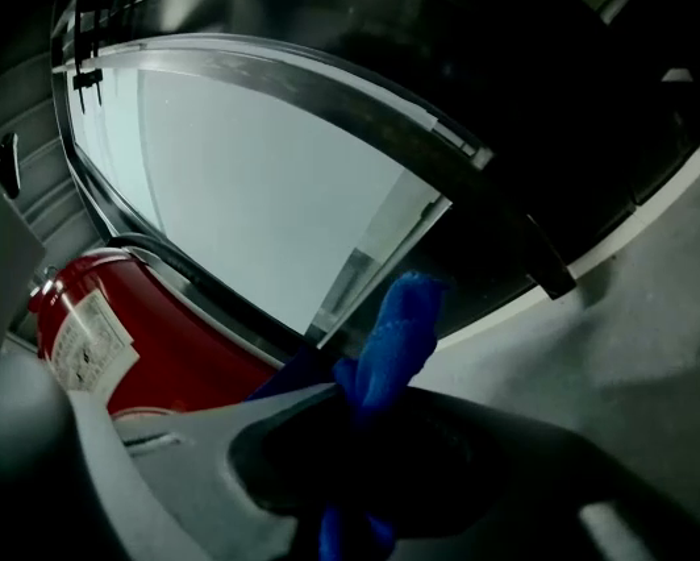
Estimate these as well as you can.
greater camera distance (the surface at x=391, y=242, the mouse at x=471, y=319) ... not in frame
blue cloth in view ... yes
